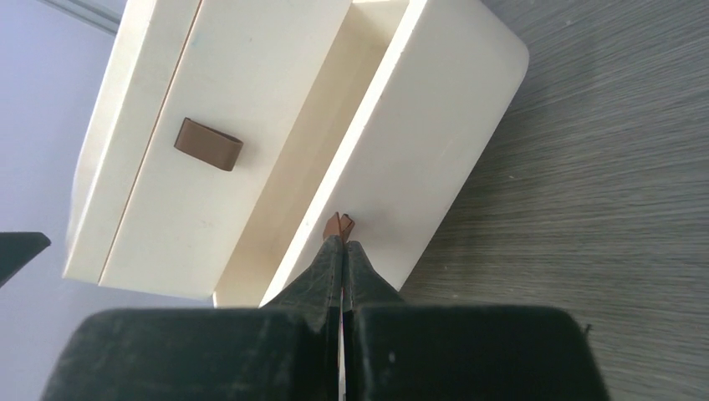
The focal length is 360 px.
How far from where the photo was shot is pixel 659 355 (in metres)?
0.17

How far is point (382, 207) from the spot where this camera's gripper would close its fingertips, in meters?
0.04

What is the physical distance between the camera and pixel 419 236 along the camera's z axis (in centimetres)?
19.5

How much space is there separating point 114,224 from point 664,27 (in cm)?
35.8

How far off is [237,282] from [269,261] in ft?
0.10

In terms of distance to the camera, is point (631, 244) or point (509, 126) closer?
point (631, 244)

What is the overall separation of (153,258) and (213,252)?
0.04 meters

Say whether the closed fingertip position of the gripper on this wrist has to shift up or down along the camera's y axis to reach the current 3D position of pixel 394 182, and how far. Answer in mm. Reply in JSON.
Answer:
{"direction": "up", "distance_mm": 29}

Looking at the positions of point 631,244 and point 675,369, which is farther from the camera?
point 631,244

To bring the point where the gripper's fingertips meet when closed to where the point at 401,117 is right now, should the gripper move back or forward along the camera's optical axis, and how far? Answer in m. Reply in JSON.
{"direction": "forward", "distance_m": 0.022}

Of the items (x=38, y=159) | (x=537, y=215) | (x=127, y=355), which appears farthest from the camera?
(x=38, y=159)

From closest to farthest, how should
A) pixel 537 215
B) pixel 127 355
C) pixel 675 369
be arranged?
1. pixel 127 355
2. pixel 675 369
3. pixel 537 215

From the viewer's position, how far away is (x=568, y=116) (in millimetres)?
247

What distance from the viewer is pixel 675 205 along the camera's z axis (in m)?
0.19

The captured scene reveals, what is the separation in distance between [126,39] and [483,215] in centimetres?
35.6

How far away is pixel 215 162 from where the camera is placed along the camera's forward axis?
8.77 inches

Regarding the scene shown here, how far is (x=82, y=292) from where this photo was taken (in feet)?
1.94

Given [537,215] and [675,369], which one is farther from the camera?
[537,215]

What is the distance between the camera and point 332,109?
0.793ft

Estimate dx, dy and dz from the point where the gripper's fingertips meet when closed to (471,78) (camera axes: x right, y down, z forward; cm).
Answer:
(6.2, -8.0, 2.7)

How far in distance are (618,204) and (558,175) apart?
0.04 m

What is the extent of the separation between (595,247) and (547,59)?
15.1 centimetres

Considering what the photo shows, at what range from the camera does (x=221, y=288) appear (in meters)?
0.28

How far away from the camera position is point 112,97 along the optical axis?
13.85 inches

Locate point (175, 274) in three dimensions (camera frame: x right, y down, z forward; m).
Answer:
(-0.127, 0.050, 0.260)

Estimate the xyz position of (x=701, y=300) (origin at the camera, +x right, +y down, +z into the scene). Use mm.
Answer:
(165, 45, 168)

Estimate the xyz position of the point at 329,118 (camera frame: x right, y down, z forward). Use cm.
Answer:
(-1.4, -5.9, 24.4)
